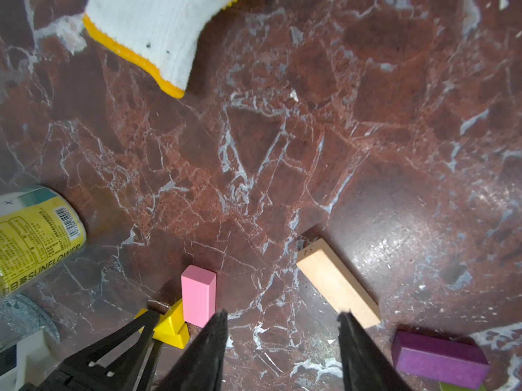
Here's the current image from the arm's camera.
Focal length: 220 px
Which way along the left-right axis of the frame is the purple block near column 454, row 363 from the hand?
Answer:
Right.
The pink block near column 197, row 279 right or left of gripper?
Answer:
Left.
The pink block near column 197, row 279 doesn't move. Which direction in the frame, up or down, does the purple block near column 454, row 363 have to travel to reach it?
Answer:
Up.
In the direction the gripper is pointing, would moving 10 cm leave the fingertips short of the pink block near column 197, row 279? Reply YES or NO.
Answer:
NO.
